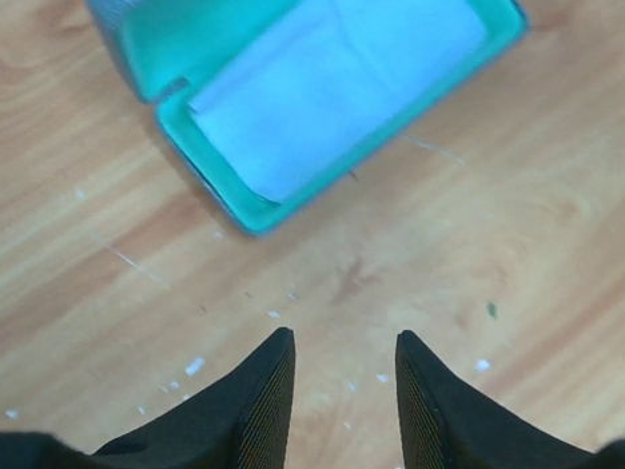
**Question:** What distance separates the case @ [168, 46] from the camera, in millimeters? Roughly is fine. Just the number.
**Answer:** 208

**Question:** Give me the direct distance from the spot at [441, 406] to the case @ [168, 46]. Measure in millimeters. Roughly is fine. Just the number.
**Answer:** 165

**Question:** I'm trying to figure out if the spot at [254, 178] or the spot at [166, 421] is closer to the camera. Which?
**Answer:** spot at [166, 421]

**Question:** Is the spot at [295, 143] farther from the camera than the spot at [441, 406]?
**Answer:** yes

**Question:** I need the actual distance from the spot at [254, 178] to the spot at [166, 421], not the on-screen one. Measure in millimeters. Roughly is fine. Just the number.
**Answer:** 165

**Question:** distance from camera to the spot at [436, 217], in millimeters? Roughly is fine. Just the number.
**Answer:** 259

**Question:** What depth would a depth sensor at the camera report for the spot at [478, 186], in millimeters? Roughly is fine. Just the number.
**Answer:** 264

